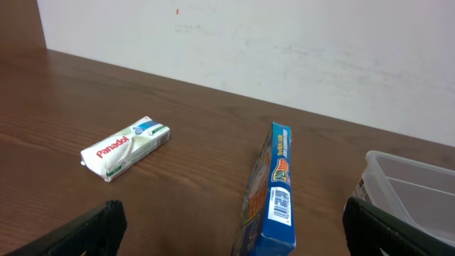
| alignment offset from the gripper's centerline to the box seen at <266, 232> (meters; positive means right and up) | [+0.026, -0.061] |
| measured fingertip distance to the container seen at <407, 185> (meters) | 0.330 |
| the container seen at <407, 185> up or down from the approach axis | down |
